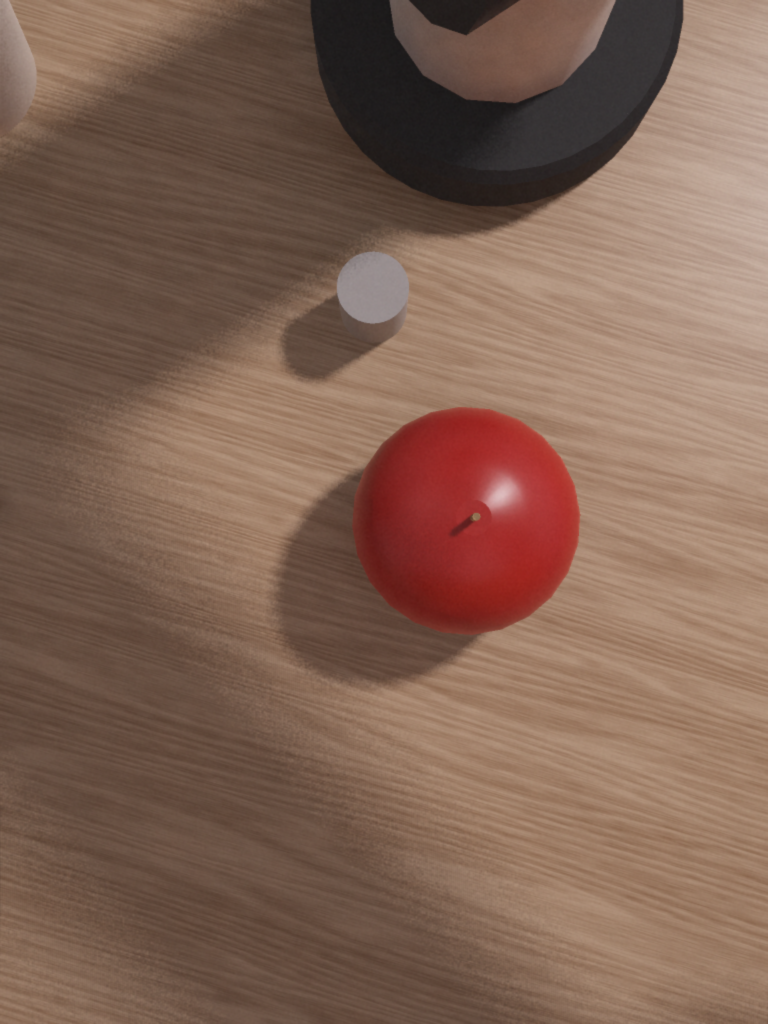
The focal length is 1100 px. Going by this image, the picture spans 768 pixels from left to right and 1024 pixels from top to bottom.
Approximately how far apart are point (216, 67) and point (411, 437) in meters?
0.19

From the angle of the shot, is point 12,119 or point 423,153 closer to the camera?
point 423,153

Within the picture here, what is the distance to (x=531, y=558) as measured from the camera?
376mm

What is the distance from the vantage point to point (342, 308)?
1.366 ft

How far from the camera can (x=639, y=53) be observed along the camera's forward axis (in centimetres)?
41.9

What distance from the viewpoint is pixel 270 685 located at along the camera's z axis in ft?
1.46

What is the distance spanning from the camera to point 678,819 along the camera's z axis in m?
0.44

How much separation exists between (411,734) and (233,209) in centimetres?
22.6

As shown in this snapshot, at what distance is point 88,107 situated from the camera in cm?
45.4

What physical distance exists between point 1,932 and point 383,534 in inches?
9.05

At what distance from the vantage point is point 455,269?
45.2 centimetres

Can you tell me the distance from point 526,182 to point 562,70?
0.04 metres

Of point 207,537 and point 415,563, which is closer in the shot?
point 415,563

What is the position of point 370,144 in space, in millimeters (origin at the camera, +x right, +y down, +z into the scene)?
(-5, -144, 432)

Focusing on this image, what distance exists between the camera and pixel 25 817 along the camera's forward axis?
0.44 m

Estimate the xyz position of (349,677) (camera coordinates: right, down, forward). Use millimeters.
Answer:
(-14, 67, 446)

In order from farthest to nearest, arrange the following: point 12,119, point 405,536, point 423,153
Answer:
point 12,119, point 423,153, point 405,536
